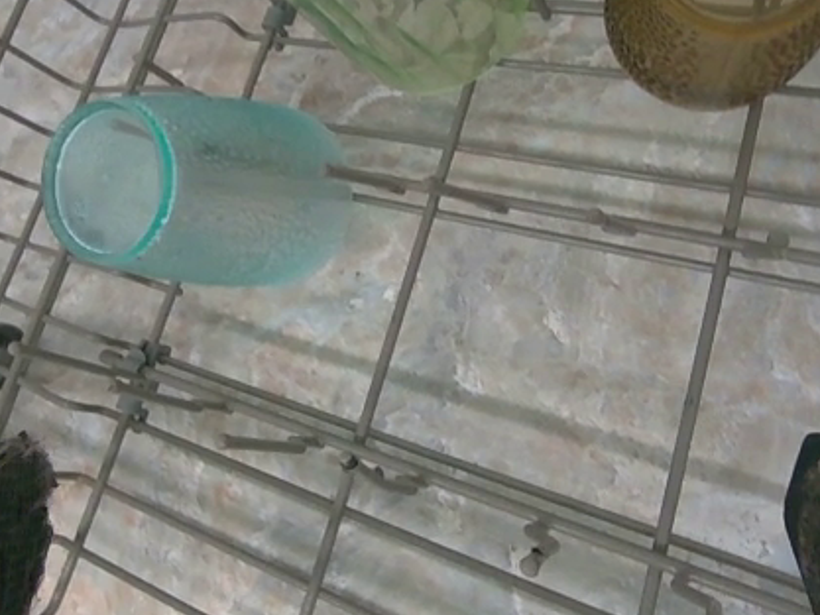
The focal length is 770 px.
**Would tapping the teal cup from the right move it closer to the middle of the image?**
No.

**Pushing it away from the image centre, which direction does the teal cup go: right or left?**
Left.

